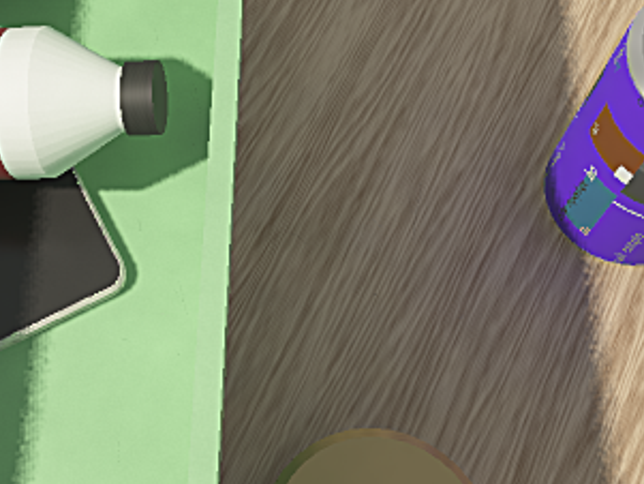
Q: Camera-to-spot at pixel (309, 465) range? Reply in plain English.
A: 436 millimetres from the camera.
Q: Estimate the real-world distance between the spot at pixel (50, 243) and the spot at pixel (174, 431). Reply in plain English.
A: Close to 94 millimetres.
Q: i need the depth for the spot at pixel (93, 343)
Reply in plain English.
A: 478 millimetres.
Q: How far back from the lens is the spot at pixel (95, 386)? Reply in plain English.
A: Its depth is about 472 millimetres.
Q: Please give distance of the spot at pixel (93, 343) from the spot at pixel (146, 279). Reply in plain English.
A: I get 35 millimetres.
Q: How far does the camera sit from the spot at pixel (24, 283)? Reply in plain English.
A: About 476 millimetres from the camera.
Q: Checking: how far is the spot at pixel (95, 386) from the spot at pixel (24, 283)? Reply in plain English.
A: My estimate is 52 millimetres.
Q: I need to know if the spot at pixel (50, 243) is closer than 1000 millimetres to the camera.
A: Yes
